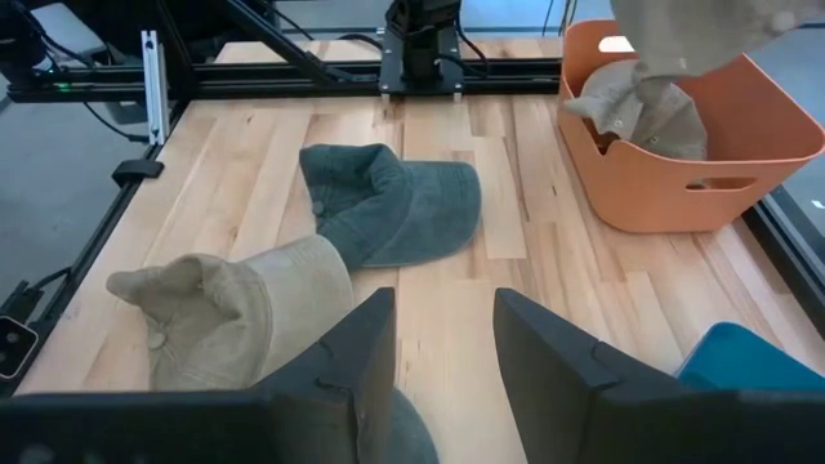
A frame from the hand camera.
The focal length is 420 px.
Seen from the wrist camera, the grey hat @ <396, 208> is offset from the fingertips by 1.0 in left.
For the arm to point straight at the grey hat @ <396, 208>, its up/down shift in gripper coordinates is 2.6 in down.
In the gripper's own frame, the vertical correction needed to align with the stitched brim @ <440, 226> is 3.5 in down.
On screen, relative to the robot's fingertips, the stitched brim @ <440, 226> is higher.
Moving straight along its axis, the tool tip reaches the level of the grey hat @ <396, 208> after 12.1 in.
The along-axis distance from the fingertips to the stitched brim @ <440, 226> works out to 12.5 in.
